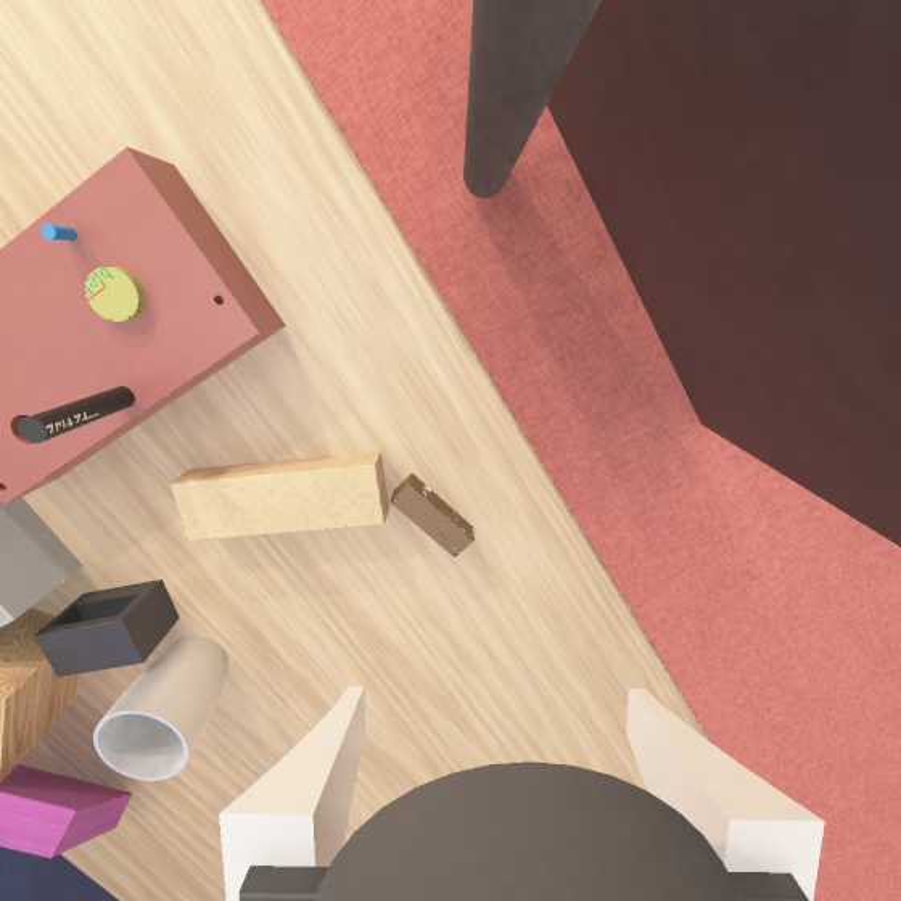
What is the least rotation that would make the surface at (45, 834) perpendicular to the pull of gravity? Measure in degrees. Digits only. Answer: 52
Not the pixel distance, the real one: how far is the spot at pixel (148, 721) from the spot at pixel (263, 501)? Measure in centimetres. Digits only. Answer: 19
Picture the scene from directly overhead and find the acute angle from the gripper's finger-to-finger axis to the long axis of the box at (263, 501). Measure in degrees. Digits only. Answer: 6
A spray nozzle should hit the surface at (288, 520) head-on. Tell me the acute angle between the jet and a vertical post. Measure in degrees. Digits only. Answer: 0
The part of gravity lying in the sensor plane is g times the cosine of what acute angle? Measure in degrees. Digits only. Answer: 71
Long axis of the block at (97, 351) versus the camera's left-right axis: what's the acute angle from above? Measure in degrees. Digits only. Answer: 31
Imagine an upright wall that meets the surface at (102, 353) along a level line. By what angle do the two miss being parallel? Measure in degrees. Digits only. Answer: 90
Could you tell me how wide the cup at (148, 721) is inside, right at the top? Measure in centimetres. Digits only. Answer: 5
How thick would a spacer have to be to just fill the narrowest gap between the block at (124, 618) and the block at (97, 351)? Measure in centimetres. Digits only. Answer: 9
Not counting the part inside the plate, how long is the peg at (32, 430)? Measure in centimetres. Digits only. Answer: 6
